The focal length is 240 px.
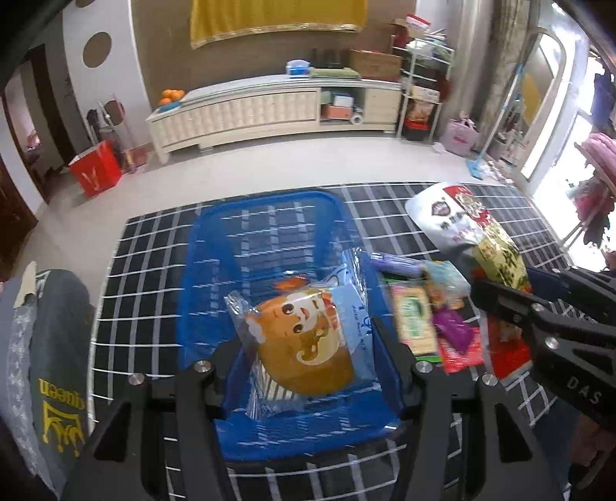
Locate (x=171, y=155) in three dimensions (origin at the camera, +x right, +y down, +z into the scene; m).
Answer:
(-1.006, -0.738, 1.367)

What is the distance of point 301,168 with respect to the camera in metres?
1.220

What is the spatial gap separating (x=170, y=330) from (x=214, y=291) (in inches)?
5.25

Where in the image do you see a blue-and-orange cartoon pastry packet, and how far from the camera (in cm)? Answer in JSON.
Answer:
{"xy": [308, 340], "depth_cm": 8.4}

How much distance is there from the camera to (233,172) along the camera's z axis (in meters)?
1.209

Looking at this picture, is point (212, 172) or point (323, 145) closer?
point (212, 172)

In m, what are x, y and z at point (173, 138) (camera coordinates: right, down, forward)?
(-0.893, -0.770, 1.192)

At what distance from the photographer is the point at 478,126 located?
1317 millimetres

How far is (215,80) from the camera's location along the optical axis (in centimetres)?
119.6

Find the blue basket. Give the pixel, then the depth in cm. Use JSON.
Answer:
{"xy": [246, 231], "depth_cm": 27.4}

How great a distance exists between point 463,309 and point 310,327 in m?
0.330

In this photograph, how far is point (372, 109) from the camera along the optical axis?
1331 millimetres

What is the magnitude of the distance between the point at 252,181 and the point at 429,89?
1.328 meters

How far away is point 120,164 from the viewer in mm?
1267

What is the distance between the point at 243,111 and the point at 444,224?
146.4 centimetres

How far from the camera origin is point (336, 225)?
0.264m

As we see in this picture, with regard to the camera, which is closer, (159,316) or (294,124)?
(159,316)

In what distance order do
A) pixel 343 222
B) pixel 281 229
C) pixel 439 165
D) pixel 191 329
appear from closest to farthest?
pixel 191 329, pixel 343 222, pixel 281 229, pixel 439 165

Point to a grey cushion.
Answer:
(49, 347)

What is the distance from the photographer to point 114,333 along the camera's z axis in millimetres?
268
